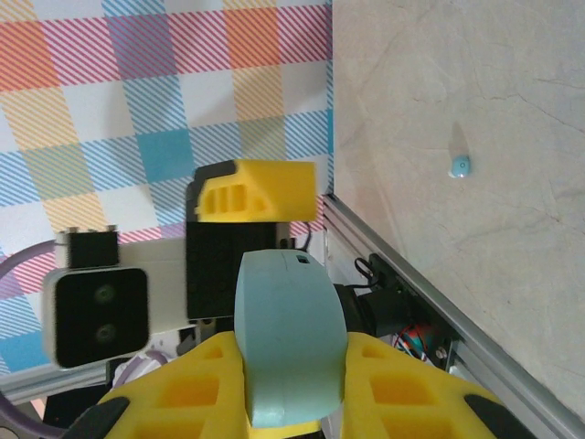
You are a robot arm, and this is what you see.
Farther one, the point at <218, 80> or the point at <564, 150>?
The point at <218, 80>.
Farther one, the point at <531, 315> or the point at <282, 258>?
The point at <531, 315>.
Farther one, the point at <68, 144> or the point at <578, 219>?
The point at <68, 144>.
